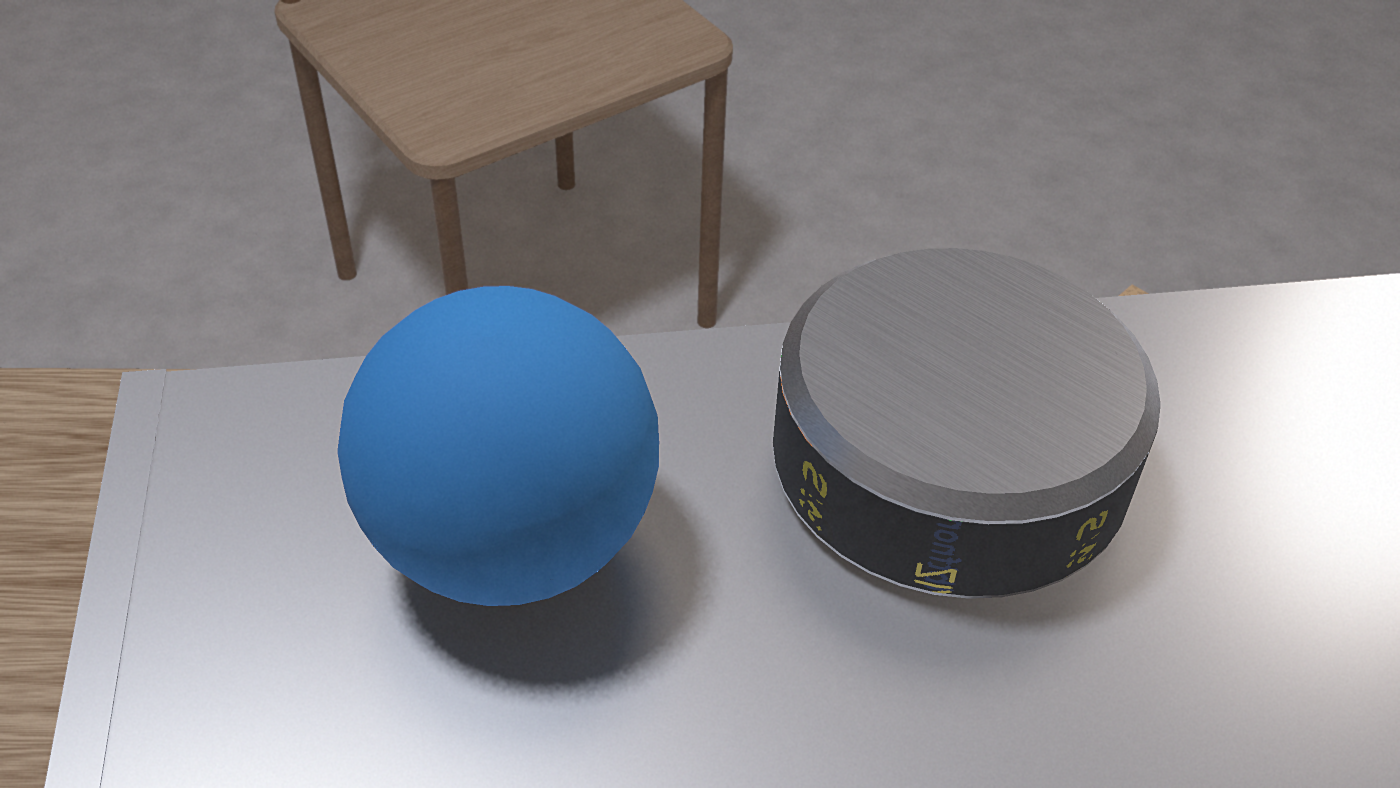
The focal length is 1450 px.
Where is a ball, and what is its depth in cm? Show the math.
Location: (498, 446)
Edge pixels: (356, 375), (641, 517)
Size in pixels = sqrt((641 - 356)^2 + (517 - 375)^2) = 318 px
Physical size ≈ 6.4 cm
Depth = focal length * physical size / size in pixels = 1450 * 6.4 / 318 = 29.2 cm
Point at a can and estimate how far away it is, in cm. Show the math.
Location: (962, 421)
Edge pixels: (776, 402), (1151, 444)
Size in pixels = sqrt((1151 - 776)^2 + (444 - 402)^2) = 377 px
Physical size ≈ 8.1 cm
Depth = focal length * physical size / size in pixels = 1450 * 8.1 / 377 = 31.2 cm
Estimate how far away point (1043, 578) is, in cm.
31.6
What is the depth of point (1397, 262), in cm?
221.6
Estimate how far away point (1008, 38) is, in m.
2.618
